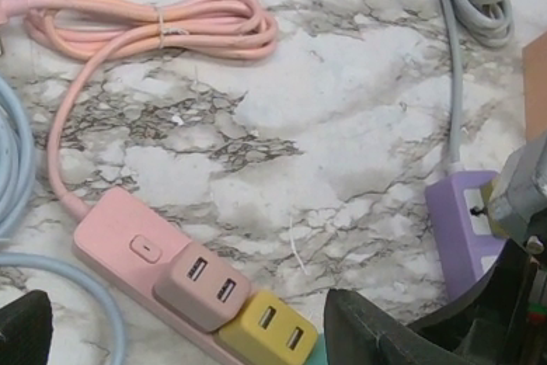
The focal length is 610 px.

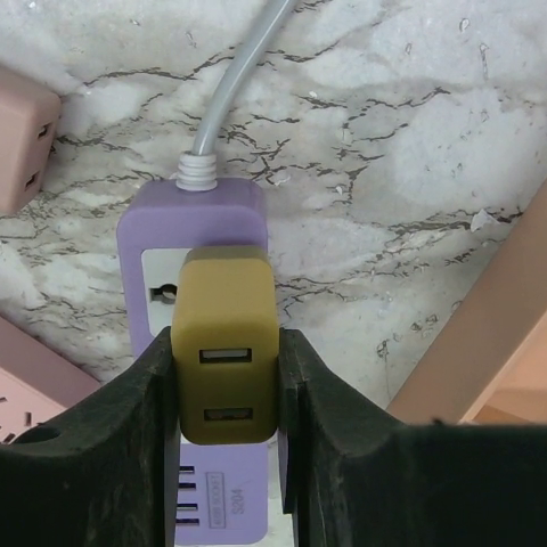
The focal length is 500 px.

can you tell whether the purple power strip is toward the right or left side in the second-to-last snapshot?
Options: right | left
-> right
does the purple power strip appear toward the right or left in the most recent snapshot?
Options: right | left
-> left
